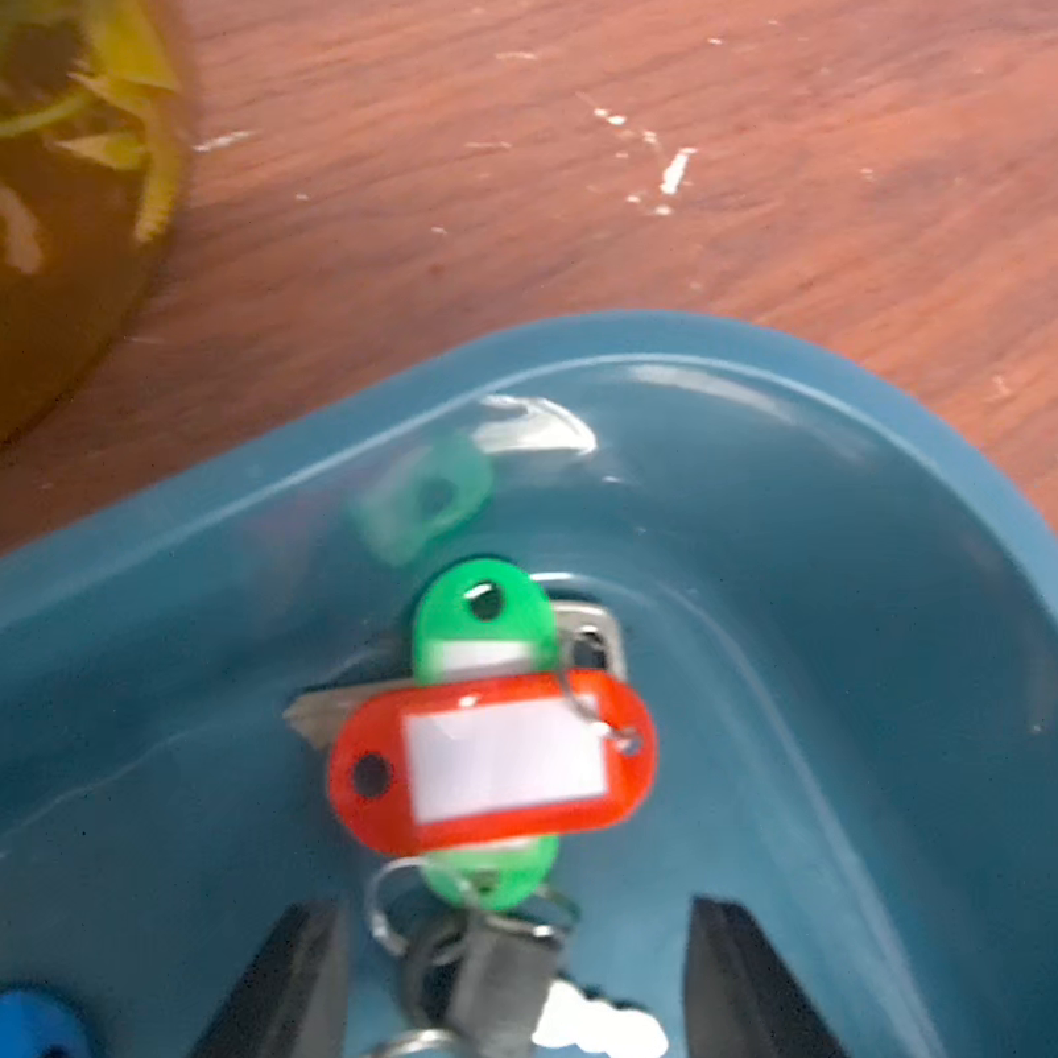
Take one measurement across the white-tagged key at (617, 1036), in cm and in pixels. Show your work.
True span ≈ 1.9 cm
Endpoints: (544, 1010), (664, 1054)
Apparent span = sqrt((664 - 544)^2 + (1054 - 1010)^2) = 128 px
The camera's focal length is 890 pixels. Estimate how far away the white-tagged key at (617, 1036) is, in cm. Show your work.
Depth = focal length * true span / apparent span = 890 * 1.9 / 128 = 13.2 cm
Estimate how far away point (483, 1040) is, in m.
0.123
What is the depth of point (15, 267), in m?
0.119
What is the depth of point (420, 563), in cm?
12.8
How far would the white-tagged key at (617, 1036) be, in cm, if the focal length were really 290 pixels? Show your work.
Depth = focal length * true span / apparent span = 290 * 1.9 / 128 = 4.3 cm
